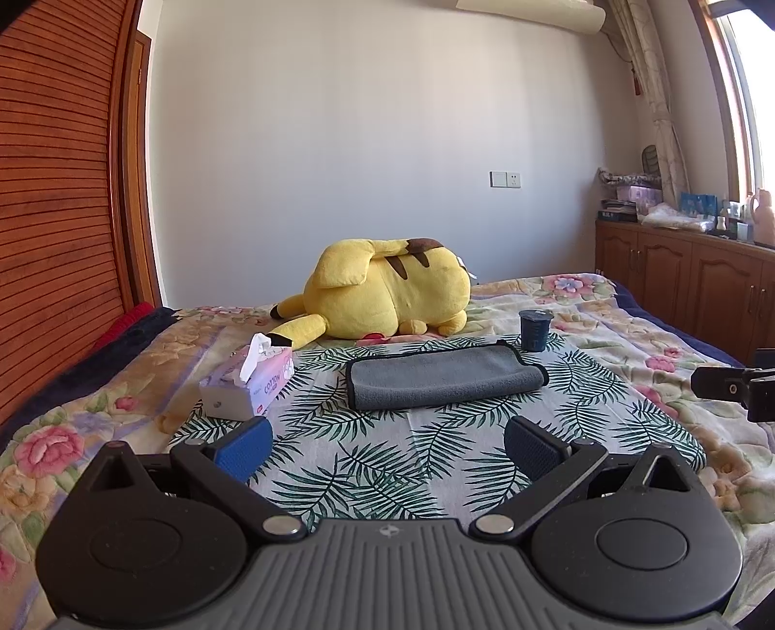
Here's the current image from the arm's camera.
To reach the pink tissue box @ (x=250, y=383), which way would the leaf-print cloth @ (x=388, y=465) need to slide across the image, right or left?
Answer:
left
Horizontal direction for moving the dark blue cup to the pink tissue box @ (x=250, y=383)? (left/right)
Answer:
left
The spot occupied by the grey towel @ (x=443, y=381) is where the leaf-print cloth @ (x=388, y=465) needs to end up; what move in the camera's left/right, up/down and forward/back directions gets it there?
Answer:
right by 8.2 centimetres, then up by 7.2 centimetres, then forward by 16.4 centimetres
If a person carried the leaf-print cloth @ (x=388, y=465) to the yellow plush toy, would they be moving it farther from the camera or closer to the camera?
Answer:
farther
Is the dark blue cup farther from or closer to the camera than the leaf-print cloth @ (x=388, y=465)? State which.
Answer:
farther
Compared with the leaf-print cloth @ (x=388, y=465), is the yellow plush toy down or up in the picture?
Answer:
up
